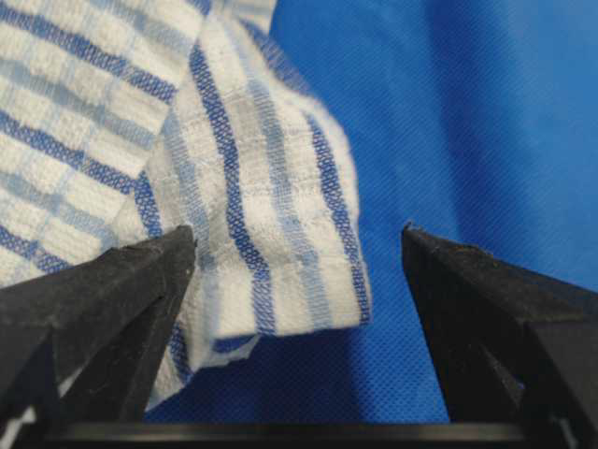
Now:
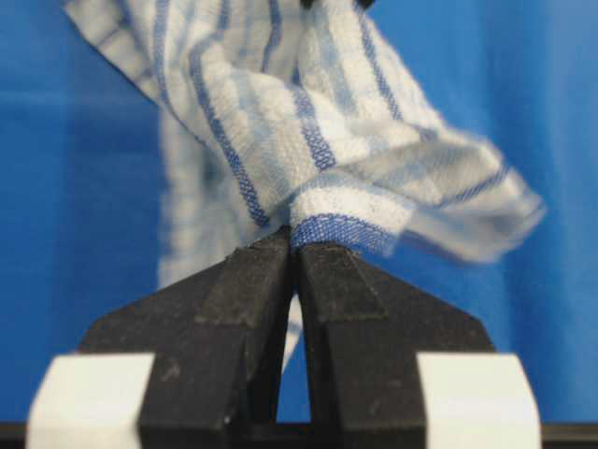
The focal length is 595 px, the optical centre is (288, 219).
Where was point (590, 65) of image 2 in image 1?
out of view
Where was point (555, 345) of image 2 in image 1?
[501, 185]
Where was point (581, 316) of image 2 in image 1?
[532, 151]
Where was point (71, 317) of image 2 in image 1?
out of view
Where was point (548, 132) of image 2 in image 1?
out of view
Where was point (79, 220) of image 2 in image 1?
out of view
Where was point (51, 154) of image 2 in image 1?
out of view
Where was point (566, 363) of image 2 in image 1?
[516, 206]
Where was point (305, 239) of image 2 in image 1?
moved
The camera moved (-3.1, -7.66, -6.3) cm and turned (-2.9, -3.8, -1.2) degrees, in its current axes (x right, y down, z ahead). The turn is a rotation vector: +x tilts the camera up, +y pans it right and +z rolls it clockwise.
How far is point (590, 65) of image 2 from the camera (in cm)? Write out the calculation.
In image 1: out of view, so can't triangulate
Depth ≈ 29.6 cm
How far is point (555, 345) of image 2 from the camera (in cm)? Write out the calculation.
In image 1: (501, 185)
Lens distortion: small
Corrected for the turn = (501, 185) rotated by (2.9, 3.8, 1.2) degrees = (549, 158)
Shift in y = 158 - 345 = -187 px
Pixels from centre = 158 - 219 = -61 px
Depth = (focal length × move down - pixels from centre × move ahead) / shift = (595 × (-7.66) - (-61) × (-6.3)) / (-187) = (-4557.7 - 384.3) / (-187) = -4942 / (-187) = 26.4 cm
